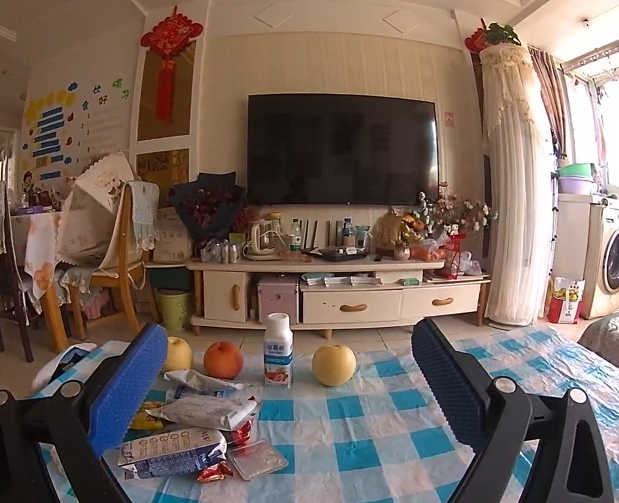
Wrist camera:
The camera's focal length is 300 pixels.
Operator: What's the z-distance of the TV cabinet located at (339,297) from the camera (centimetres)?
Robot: About 161.0 cm
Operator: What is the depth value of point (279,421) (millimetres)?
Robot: About 415 mm
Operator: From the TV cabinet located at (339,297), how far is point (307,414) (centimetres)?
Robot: About 118.6 cm
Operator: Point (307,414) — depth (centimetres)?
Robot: About 43.5 cm
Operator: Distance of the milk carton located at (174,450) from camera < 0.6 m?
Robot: Yes
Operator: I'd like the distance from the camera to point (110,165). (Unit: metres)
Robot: About 1.300 m
